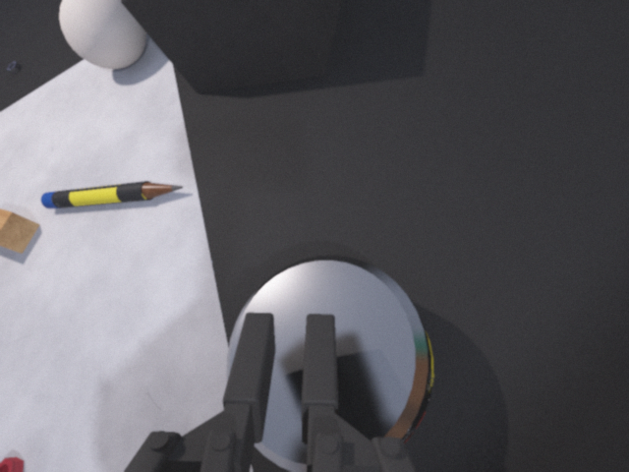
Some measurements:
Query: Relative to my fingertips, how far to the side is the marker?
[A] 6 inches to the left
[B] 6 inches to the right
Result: A
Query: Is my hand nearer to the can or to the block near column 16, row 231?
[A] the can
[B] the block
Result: A
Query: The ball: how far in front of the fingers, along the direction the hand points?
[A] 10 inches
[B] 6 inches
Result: A
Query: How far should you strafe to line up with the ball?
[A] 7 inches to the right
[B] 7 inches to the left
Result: B
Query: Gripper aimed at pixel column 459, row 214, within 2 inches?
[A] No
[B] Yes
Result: A
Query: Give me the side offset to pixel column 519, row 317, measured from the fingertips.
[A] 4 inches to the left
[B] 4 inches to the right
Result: B
